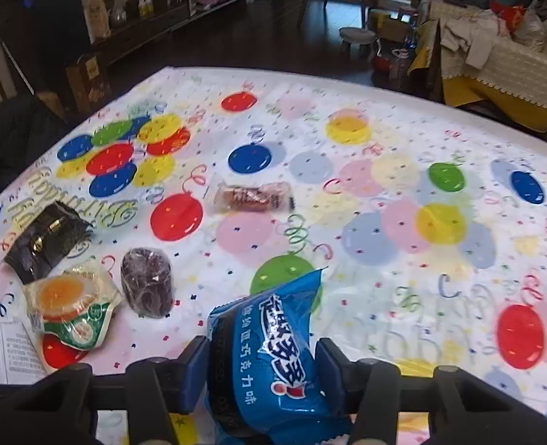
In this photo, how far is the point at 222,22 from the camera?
10.137 feet

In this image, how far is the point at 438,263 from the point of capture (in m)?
0.236

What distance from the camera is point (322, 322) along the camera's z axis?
206 mm

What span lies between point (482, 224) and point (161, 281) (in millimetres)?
245

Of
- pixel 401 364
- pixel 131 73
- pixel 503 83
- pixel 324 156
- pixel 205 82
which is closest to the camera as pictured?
pixel 401 364

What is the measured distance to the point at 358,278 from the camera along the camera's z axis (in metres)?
0.227

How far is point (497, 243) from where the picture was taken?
0.249m

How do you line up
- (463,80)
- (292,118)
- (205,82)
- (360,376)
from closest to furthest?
(360,376) → (292,118) → (205,82) → (463,80)

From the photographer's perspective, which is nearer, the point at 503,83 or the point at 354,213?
the point at 354,213

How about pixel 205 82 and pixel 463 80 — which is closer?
pixel 205 82

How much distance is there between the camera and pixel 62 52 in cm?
168.9

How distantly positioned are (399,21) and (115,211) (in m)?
2.904

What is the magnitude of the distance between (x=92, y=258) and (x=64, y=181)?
0.115m

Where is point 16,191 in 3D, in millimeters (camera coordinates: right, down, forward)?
(-255, -38, 298)

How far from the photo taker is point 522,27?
1392 millimetres

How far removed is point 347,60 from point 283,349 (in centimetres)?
260.5

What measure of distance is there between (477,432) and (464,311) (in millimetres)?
179

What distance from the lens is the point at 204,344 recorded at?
124 millimetres

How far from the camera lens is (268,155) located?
1.052 feet

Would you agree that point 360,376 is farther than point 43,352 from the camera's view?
No

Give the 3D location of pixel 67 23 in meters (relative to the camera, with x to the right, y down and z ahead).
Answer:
(-1.171, -1.192, 1.640)

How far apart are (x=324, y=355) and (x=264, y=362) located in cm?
2.0

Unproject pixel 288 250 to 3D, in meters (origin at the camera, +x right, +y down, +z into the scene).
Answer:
(0.010, 0.018, 0.245)
